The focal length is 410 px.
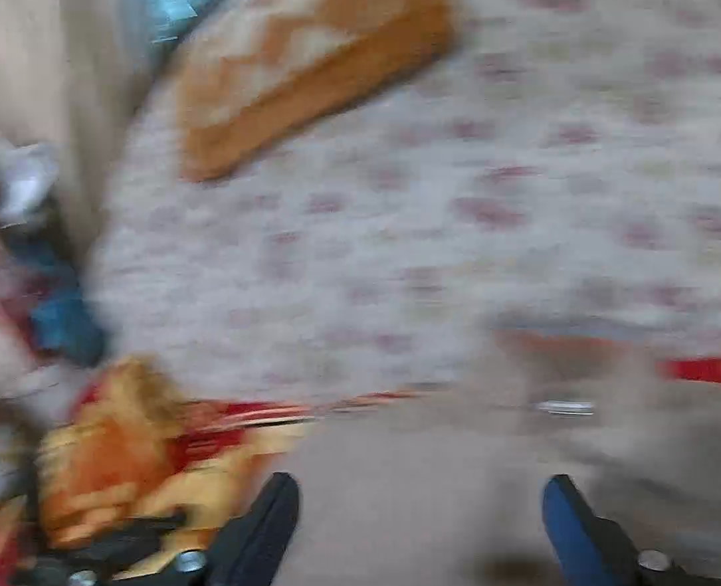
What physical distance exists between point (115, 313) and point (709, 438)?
3.363 ft

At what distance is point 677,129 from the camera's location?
24.3cm

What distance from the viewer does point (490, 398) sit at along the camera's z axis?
0.29 meters

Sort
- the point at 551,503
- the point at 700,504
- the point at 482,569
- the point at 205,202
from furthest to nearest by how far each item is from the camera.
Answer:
the point at 205,202 > the point at 482,569 > the point at 700,504 > the point at 551,503

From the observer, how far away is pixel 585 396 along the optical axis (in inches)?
10.33

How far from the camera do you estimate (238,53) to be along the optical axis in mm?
435

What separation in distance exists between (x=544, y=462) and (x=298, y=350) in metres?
0.31

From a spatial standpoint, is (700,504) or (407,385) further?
(407,385)

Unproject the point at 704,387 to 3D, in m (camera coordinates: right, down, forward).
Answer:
(0.228, 0.052, 0.196)

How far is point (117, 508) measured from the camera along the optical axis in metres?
0.47

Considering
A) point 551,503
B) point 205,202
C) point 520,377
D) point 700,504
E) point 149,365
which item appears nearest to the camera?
point 551,503

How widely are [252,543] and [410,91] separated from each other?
391mm

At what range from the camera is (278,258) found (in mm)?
483

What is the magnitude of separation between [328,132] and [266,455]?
1.195ft

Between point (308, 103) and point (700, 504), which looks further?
point (308, 103)

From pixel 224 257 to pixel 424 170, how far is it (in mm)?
311

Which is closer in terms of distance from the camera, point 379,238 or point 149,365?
point 379,238

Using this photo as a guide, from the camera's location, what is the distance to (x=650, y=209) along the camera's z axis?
0.834ft

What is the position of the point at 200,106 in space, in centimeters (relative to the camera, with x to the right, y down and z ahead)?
(-22.4, -26.3, 49.3)

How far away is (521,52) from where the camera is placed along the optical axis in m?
0.30

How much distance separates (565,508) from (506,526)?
0.493ft

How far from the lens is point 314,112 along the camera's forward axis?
413 mm

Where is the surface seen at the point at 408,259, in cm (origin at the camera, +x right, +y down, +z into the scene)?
(4.4, -3.2, 38.0)
